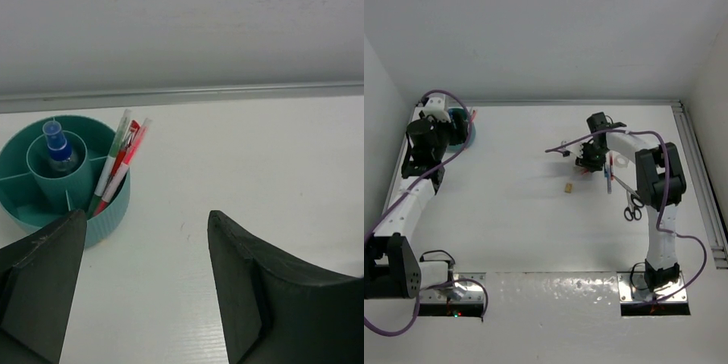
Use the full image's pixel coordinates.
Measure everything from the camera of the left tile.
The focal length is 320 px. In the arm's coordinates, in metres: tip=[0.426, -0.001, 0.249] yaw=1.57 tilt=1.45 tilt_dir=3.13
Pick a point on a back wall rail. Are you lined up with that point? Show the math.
Back wall rail: at (179, 96)
Where the gripper would land, going straight down: (144, 313)
Gap right in the picture ≈ 0.056 m
Gap up in the picture ≈ 0.360 m
Picture right, in the arm's axes = (cos(yaw), sin(yaw)) = (cos(1.57), sin(1.57)) = (0.001, 1.000)
Picture up, in the arm's axes = (-sin(yaw), cos(yaw)) = (-1.000, 0.001)
Move = gap right · picture right + gap up · picture up = 0.056 · (0.001, 1.000) + 0.360 · (-1.000, 0.001) = (-0.360, 0.056) m
Target = tip + move = (0.426, -0.001) + (-0.360, 0.056) = (0.066, 0.055) m
Length of the move = √((-0.360)² + 0.056²) = 0.364 m
Lined up (within 0.02 m)? 0.364 ≥ 0.02, so no
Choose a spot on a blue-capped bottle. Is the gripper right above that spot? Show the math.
Blue-capped bottle: at (56, 145)
Where the gripper would land, going straight down: (144, 313)
Gap right in the picture ≈ -0.087 m
Gap up in the picture ≈ 0.127 m
Picture right, in the arm's axes = (cos(yaw), sin(yaw)) = (cos(1.57), sin(1.57)) = (0.001, 1.000)
Picture up, in the arm's axes = (-sin(yaw), cos(yaw)) = (-1.000, 0.001)
Move = gap right · picture right + gap up · picture up = -0.087 · (0.001, 1.000) + 0.127 · (-1.000, 0.001) = (-0.127, -0.087) m
Target = tip + move = (0.426, -0.001) + (-0.127, -0.087) = (0.299, -0.088) m
Length of the move = √((-0.127)² + (-0.087)²) = 0.154 m
Lined up (within 0.02 m)? 0.154 ≥ 0.02, so no
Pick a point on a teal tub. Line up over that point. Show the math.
Teal tub: at (30, 214)
Where the gripper would land, going straight down: (144, 313)
Gap right in the picture ≈ -0.143 m
Gap up in the picture ≈ 0.110 m
Picture right, in the arm's axes = (cos(yaw), sin(yaw)) = (cos(1.57), sin(1.57)) = (0.001, 1.000)
Picture up, in the arm's axes = (-sin(yaw), cos(yaw)) = (-1.000, 0.001)
Move = gap right · picture right + gap up · picture up = -0.143 · (0.001, 1.000) + 0.110 · (-1.000, 0.001) = (-0.110, -0.143) m
Target = tip + move = (0.426, -0.001) + (-0.110, -0.143) = (0.316, -0.144) m
Length of the move = √((-0.110)² + (-0.143)²) = 0.180 m
Lined up already (within 0.02 m)? 0.180 ≥ 0.02, so no
